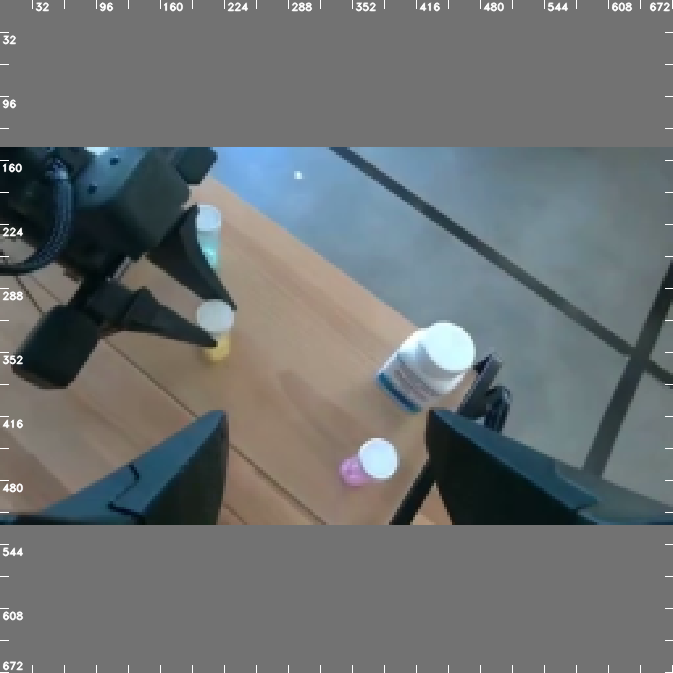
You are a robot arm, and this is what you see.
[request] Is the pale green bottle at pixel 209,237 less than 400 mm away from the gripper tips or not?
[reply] Yes
